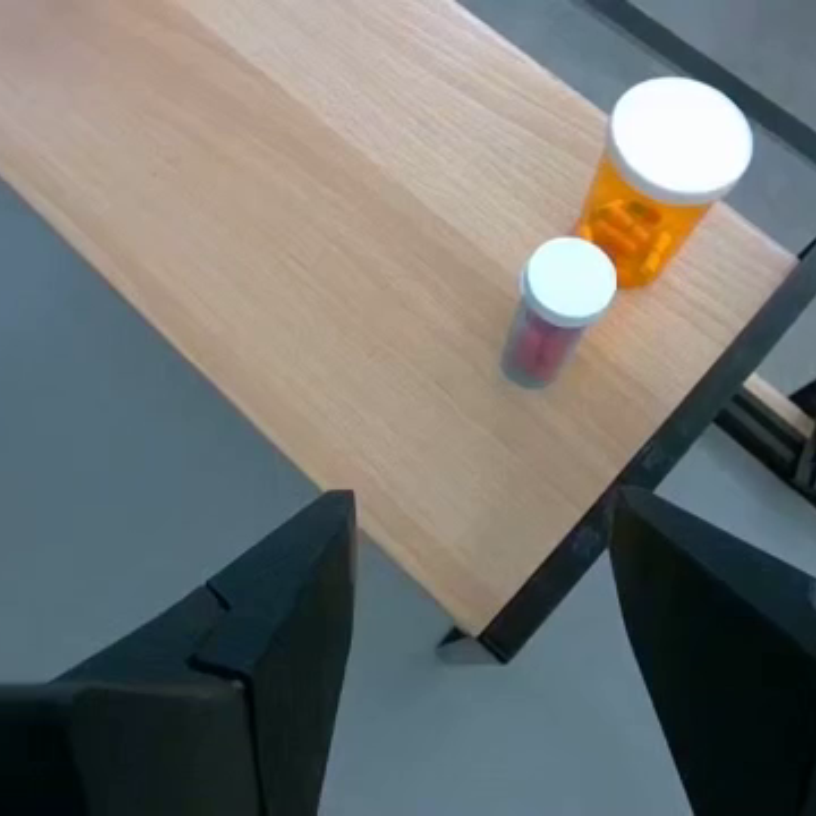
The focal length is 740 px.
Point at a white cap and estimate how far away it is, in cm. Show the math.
Pixel: (678, 134)
Endpoints: (614, 109), (742, 172)
Size in pixels = sqrt((742 - 614)**2 + (172 - 109)**2) = 143 px
Real size ~ 4.3 cm
Distance from the camera = focal length * real size / size in pixels = 740 * 4.3 / 143 = 22.3 cm
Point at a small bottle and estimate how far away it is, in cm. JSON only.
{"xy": [567, 275], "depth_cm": 21.3}
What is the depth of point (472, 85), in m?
0.31
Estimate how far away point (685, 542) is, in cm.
8.6
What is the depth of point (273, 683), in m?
0.06
